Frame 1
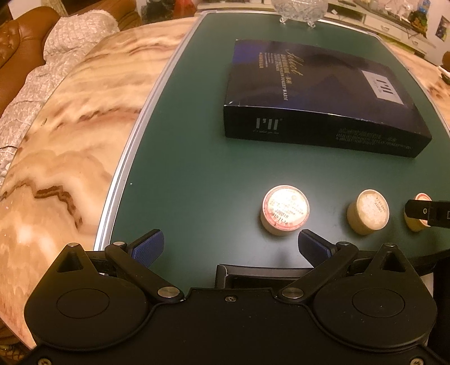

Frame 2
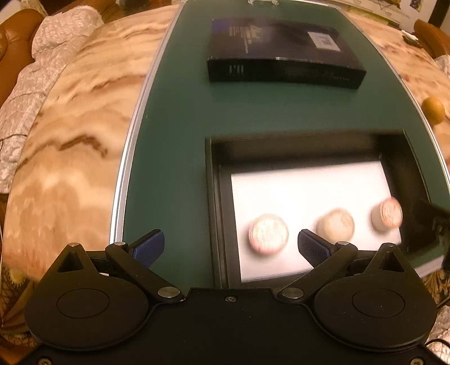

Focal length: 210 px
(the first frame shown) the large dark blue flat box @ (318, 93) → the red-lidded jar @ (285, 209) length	131 mm.
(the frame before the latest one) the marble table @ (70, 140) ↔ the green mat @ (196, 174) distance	240 mm.
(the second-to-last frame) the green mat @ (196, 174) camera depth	210 mm.
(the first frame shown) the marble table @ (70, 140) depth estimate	265 mm.
